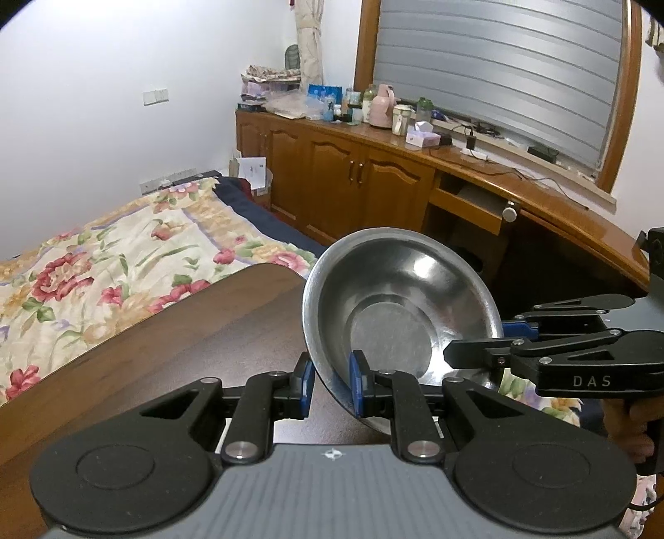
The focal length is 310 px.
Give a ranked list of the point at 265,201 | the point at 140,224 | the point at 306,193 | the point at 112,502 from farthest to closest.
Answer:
the point at 265,201 > the point at 306,193 > the point at 140,224 > the point at 112,502

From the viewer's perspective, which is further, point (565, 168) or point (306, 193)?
point (306, 193)

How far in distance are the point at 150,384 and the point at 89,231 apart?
3.553 ft

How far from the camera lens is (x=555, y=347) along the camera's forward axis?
130 millimetres

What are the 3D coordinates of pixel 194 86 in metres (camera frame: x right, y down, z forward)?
(-0.901, -1.296, 1.512)

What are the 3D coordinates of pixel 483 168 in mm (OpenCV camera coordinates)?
(603, -491, 1089)

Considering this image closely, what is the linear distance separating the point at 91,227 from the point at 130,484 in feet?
4.409

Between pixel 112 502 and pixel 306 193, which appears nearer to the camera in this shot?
pixel 112 502

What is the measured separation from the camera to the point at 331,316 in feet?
0.595

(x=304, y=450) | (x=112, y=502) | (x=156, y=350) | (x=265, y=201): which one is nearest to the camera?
(x=112, y=502)

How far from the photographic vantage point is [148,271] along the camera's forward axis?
0.797 m

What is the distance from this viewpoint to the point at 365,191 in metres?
1.378

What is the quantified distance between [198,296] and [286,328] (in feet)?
0.404

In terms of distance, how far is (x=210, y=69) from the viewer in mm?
1509

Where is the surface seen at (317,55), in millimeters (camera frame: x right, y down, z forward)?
(-113, -1485, 1556)

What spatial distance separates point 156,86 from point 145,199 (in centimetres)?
91.6

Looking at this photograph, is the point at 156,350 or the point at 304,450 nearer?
the point at 304,450

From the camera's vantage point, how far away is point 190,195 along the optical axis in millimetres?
1151

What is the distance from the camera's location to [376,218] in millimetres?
1404

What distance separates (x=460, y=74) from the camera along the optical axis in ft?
3.892

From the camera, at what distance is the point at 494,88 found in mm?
1110

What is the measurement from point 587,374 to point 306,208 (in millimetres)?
1731
